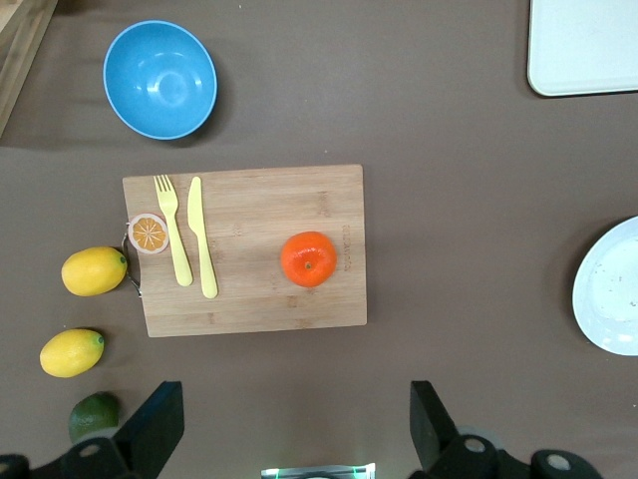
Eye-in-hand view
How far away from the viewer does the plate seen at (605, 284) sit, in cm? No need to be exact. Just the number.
59
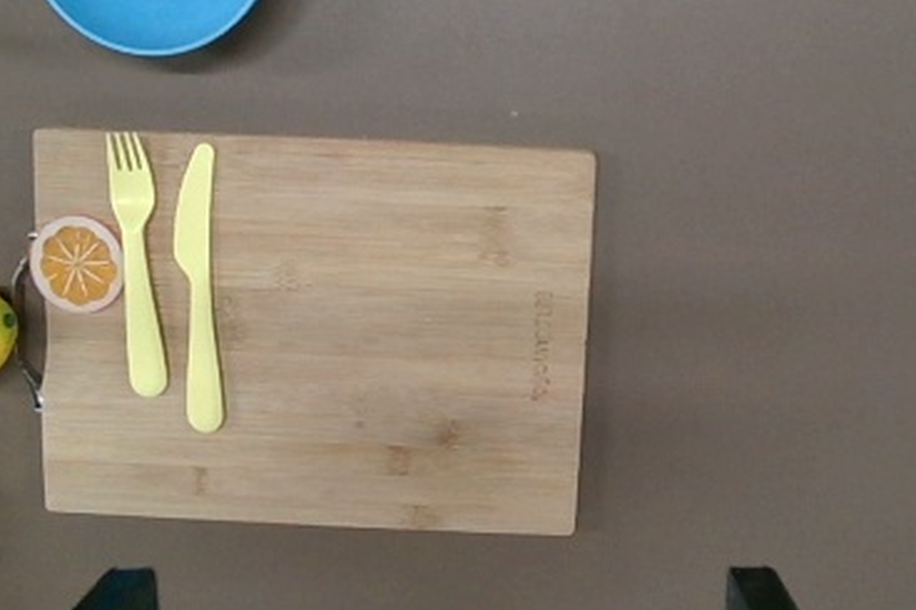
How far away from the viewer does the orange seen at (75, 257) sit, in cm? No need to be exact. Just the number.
56
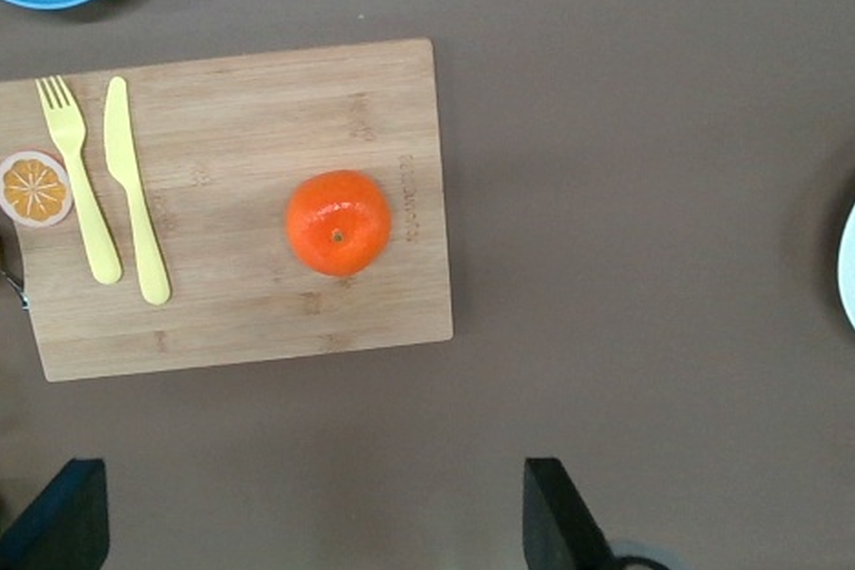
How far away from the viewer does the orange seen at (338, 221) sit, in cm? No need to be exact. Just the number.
48
